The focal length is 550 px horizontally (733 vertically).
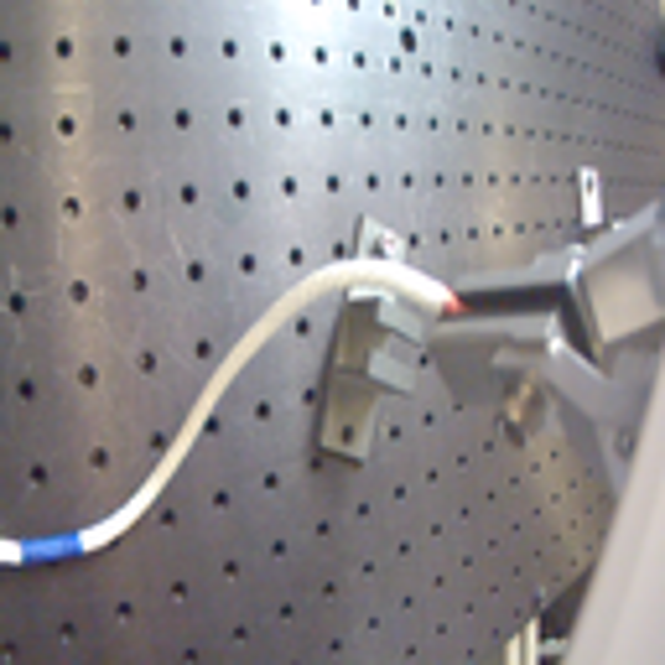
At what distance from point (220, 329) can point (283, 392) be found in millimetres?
36

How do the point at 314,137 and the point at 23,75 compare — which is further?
the point at 314,137

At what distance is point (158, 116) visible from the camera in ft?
0.68

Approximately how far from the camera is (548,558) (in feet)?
1.20

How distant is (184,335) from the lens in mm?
215

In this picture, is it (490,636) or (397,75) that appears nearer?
(397,75)

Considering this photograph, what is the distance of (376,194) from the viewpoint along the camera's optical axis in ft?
0.89

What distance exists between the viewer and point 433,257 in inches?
11.61

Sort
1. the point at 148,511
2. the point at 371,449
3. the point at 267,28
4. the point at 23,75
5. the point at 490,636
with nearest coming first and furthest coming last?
the point at 23,75, the point at 148,511, the point at 267,28, the point at 371,449, the point at 490,636

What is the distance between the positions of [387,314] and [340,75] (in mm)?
94

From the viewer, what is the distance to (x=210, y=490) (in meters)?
0.22

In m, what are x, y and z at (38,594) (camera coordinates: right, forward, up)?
(-0.114, 0.179, -0.074)

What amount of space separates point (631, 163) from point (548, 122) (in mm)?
145

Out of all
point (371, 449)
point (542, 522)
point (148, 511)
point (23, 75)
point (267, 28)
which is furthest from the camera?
point (542, 522)

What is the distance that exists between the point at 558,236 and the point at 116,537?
1.047 feet

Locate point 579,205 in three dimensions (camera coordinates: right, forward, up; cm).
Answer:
(18.4, 38.5, 7.5)

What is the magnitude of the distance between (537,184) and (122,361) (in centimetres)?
28.2

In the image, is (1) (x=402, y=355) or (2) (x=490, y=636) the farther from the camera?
(2) (x=490, y=636)

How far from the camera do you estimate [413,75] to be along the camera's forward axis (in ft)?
0.94

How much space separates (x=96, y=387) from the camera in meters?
0.20

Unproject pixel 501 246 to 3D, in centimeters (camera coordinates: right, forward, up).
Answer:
(10.2, 32.9, 4.2)

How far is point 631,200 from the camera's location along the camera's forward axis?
0.45 m
